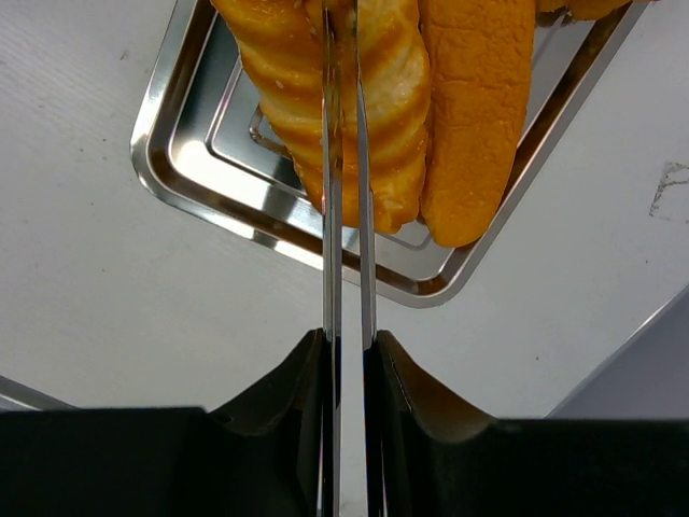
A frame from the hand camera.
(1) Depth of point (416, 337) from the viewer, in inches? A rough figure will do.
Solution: 14 inches
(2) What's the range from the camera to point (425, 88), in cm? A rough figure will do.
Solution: 23 centimetres
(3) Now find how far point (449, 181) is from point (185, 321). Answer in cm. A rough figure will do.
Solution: 23 centimetres
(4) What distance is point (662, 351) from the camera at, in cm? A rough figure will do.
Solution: 40 centimetres
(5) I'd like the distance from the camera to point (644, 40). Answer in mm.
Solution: 287 millimetres
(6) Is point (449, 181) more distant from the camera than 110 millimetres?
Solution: yes
